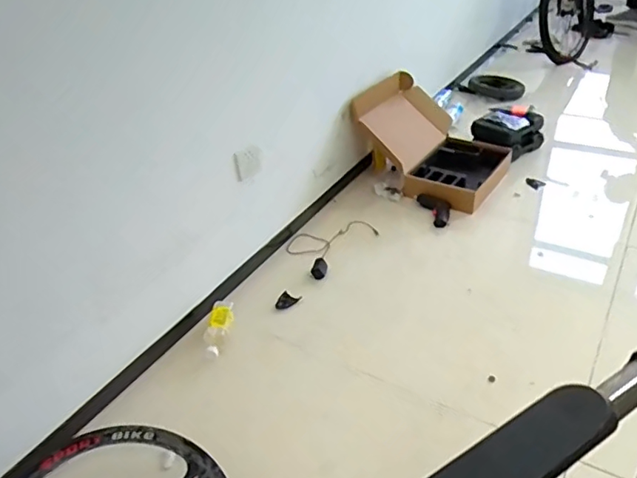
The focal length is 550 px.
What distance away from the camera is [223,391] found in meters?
1.250

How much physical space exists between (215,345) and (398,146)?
1.011m

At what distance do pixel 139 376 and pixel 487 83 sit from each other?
217.2cm

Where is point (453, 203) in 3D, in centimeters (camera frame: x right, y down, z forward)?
(44.8, -11.7, 181.0)

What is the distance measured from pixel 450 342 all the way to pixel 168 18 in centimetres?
95.0

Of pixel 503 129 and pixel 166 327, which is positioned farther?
pixel 503 129

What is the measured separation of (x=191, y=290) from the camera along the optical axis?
139.5cm

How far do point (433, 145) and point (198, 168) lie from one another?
1019 mm

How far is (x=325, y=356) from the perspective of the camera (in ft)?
4.323

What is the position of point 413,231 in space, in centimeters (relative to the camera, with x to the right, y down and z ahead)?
(30.4, -2.2, 174.7)

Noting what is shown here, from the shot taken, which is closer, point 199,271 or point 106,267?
point 106,267

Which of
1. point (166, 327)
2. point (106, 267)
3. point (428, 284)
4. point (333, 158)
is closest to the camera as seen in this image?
point (106, 267)

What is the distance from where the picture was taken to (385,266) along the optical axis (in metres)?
1.593

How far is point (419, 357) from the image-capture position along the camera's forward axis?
1327 mm

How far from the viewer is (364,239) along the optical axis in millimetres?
1743

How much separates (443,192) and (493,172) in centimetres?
21.5

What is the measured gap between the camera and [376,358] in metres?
1.334

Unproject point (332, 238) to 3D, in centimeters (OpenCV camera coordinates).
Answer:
(4.5, -0.1, 173.0)

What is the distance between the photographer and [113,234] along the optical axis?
3.625 feet

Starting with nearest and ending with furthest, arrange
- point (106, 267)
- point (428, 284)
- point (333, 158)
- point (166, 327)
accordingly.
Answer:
point (106, 267), point (166, 327), point (428, 284), point (333, 158)

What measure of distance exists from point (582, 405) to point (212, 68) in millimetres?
1048

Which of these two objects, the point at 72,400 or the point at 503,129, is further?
the point at 503,129

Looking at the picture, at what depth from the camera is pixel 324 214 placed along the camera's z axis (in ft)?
6.042
